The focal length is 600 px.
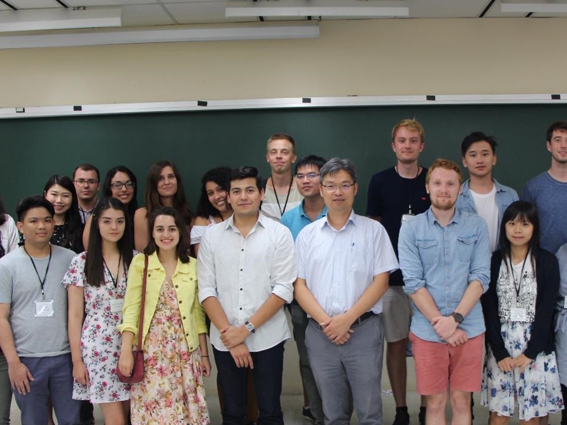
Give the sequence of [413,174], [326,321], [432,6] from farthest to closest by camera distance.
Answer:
[432,6], [413,174], [326,321]

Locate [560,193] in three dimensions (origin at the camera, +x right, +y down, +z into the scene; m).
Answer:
(1.53, -0.11, 3.15)

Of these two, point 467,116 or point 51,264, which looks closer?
point 51,264

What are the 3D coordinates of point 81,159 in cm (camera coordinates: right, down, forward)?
(-147, -39, 460)

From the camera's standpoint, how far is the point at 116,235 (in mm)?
3071

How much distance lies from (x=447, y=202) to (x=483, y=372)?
0.92 metres

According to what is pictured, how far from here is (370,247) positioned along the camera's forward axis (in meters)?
2.90

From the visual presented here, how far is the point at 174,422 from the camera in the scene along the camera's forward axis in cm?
291

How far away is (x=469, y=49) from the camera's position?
433 centimetres

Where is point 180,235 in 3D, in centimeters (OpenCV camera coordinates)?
(-50, 12, 305)

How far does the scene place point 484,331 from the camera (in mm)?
2836

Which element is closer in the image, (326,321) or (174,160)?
(326,321)

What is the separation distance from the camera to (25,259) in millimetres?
3159

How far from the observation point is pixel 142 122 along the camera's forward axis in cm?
453

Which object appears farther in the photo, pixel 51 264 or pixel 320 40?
pixel 320 40

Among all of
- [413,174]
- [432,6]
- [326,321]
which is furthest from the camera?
[432,6]

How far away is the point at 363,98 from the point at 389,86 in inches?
9.1

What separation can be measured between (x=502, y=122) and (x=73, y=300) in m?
3.09

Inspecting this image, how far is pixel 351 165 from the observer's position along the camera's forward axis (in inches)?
114

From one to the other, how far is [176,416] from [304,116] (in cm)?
234

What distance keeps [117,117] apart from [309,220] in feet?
6.50

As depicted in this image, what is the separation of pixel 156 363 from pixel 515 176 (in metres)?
2.84

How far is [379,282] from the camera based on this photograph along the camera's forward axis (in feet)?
9.40
